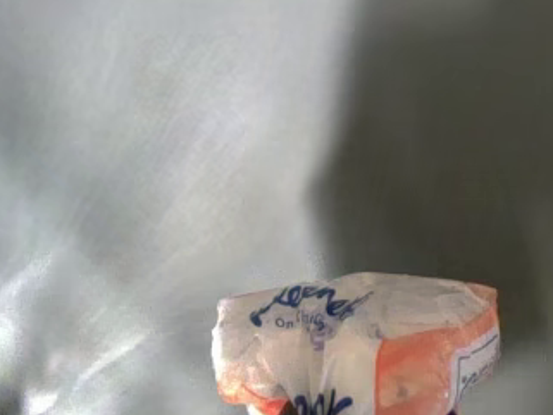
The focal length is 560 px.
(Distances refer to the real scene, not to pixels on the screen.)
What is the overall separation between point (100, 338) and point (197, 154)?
0.056 metres

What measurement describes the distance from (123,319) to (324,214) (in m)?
0.059

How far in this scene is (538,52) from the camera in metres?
0.117

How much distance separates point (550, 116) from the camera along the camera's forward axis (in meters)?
0.120

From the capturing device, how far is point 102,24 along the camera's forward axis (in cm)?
12.6

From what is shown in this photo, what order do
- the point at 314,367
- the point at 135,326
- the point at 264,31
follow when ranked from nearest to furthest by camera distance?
1. the point at 314,367
2. the point at 264,31
3. the point at 135,326

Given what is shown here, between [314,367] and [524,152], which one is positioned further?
[524,152]

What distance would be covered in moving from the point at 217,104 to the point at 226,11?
0.065 feet

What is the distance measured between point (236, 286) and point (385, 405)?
7.6 cm

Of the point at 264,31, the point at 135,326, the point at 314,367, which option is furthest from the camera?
the point at 135,326

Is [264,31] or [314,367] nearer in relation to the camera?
[314,367]

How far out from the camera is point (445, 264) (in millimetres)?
134

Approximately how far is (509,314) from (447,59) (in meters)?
0.066

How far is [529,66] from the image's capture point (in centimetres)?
11.8

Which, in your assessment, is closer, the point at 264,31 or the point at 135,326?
the point at 264,31

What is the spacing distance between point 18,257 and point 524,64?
0.128m

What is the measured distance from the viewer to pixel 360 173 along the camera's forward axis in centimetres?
13.0

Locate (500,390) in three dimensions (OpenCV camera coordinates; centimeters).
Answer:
(6.0, 4.9, 14.0)

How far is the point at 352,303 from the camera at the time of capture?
8.8 cm

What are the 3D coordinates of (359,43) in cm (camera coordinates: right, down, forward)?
(1.8, -3.5, 12.1)

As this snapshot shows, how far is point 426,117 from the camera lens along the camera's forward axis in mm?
124

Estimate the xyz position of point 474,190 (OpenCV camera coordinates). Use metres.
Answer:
(0.047, -0.004, 0.128)

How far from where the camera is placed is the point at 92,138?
135 millimetres
